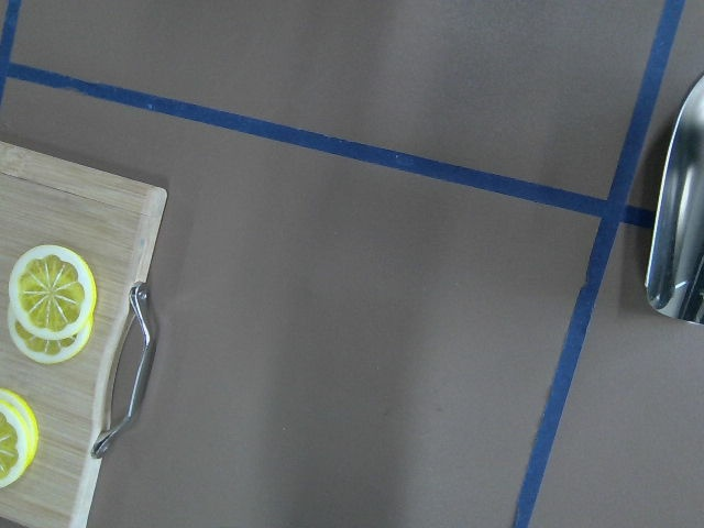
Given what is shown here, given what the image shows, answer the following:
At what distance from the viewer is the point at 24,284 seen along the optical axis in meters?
0.32

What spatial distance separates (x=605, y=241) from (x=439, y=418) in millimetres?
142

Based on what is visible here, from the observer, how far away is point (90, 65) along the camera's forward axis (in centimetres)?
33.3

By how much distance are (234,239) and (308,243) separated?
4.8cm

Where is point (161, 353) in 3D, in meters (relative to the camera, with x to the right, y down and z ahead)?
(-0.126, 0.060, 0.334)

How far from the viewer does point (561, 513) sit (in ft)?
0.98

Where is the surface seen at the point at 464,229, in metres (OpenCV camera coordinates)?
(0.066, -0.020, 0.301)

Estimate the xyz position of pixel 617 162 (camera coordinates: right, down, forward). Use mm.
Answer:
(149, -56, 286)

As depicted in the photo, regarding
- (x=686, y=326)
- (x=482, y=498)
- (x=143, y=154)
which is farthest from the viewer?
(x=143, y=154)

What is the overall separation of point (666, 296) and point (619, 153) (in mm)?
83

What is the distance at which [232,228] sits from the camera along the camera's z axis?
32.3cm

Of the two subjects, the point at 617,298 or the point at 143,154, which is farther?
the point at 143,154

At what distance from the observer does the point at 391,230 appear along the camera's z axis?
0.31 meters

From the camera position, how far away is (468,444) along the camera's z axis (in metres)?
0.31

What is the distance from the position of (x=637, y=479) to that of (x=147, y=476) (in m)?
0.30

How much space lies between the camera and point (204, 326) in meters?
0.33

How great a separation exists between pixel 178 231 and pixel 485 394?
0.22 metres

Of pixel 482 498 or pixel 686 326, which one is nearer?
pixel 686 326

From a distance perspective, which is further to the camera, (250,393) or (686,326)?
(250,393)

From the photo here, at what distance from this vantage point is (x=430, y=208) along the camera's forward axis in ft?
1.00

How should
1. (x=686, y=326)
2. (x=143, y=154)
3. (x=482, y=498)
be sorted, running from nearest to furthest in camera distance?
(x=686, y=326)
(x=482, y=498)
(x=143, y=154)

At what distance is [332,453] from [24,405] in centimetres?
20.3

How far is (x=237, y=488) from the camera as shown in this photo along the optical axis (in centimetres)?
33.0
